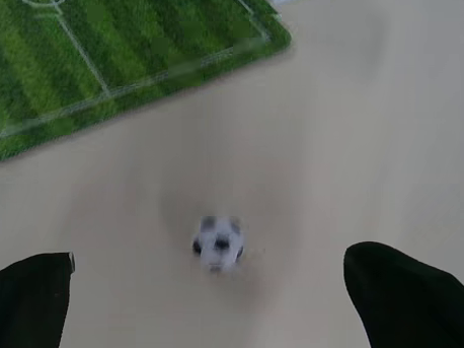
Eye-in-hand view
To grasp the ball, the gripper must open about twenty-one millimetres.
